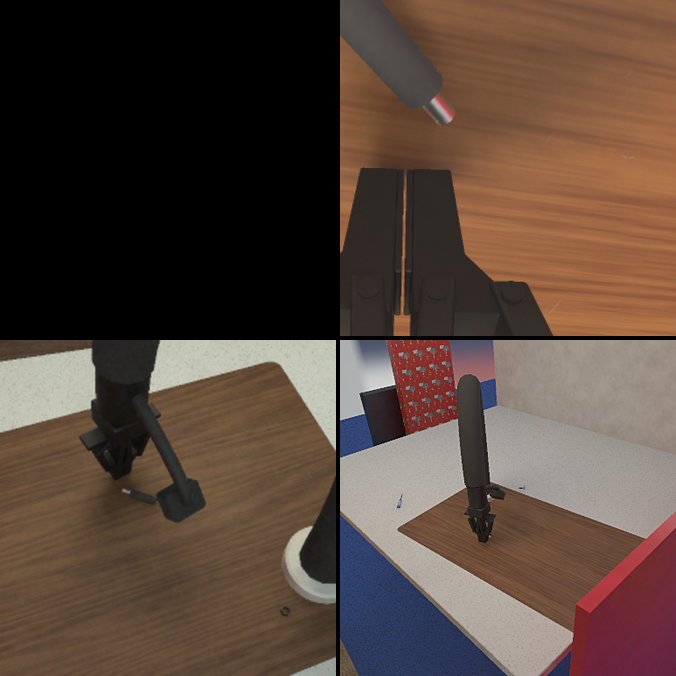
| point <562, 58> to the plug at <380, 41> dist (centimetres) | 4 |
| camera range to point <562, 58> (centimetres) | 12 |
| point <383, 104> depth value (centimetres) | 12 |
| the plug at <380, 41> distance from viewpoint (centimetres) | 9 |
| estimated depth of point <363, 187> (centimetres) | 12 |
